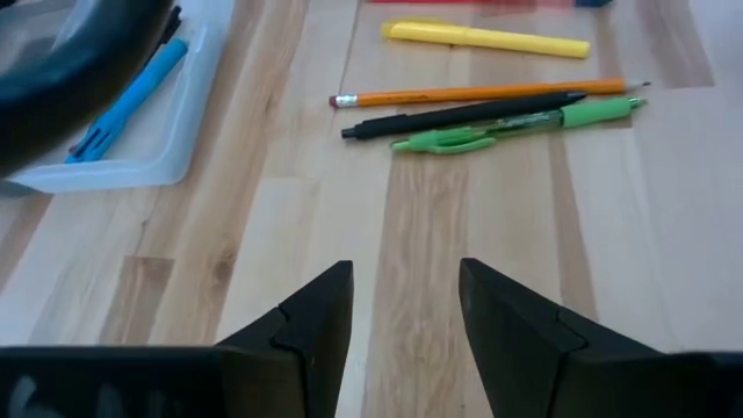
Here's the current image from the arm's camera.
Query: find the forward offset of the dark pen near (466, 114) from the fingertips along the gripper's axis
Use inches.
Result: 5.4 in
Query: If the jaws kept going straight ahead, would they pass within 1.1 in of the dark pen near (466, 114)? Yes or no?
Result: no
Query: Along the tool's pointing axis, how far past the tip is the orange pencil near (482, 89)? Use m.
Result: 0.150 m
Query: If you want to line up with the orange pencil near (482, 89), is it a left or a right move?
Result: right
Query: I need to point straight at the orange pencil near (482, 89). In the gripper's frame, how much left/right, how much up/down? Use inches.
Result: 2.2 in to the right and 1.9 in up
